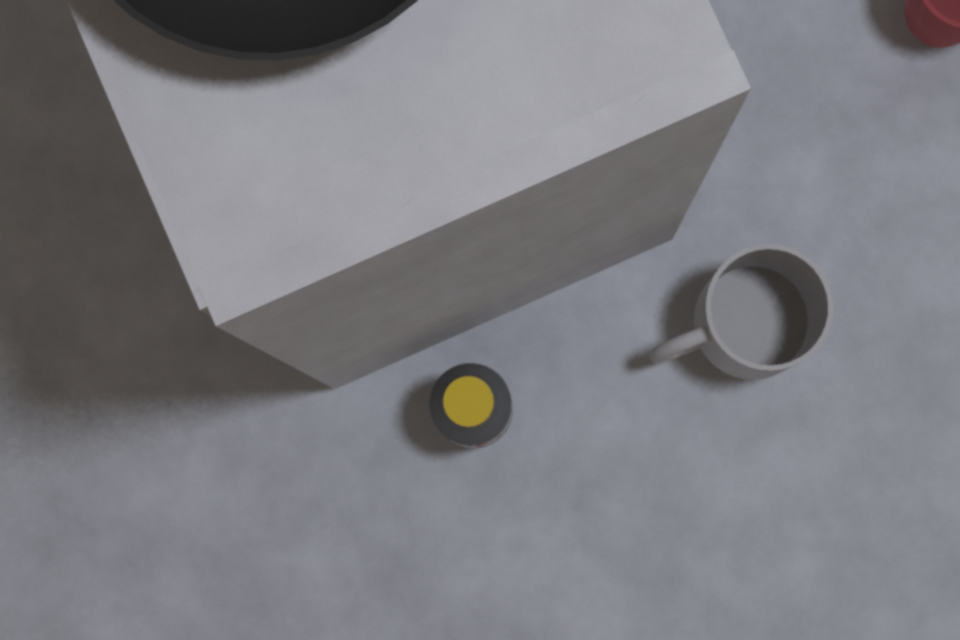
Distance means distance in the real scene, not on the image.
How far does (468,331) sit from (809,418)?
9.05 inches

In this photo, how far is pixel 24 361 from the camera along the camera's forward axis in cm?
134.4

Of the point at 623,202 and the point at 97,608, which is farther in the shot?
the point at 97,608

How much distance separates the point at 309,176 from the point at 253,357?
506 mm

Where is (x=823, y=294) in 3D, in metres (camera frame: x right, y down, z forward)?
(0.210, -0.016, 1.245)

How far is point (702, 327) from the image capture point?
1250 mm

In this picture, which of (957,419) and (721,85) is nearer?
(721,85)

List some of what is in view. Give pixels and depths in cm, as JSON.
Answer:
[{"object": "bottle", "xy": [471, 405], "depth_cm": 121.9}]

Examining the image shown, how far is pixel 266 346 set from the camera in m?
0.97

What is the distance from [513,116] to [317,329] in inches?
7.79

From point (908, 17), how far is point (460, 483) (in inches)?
16.64

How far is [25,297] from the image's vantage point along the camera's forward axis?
53.05 inches

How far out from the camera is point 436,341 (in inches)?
51.89

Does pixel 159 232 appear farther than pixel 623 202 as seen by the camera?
Yes

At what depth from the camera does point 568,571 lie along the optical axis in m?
1.32

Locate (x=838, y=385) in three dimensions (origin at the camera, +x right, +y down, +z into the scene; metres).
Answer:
(0.234, 0.043, 1.327)

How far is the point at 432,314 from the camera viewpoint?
1.15 metres

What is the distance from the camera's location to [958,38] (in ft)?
4.25
